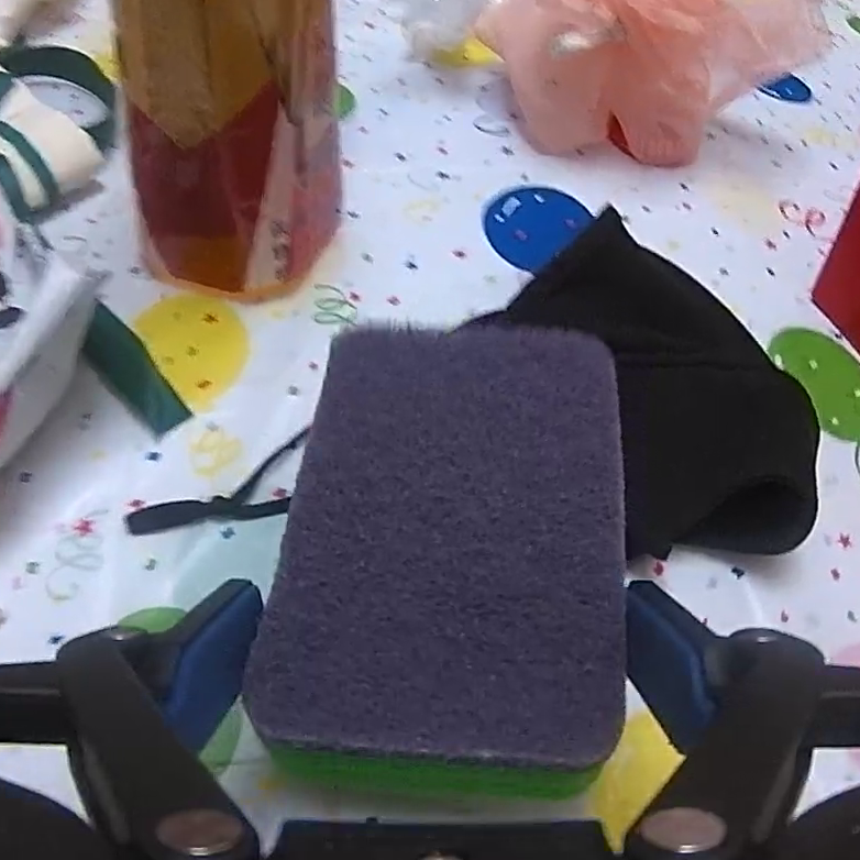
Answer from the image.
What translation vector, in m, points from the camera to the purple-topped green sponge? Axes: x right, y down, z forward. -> [-0.001, 0.039, 0.138]
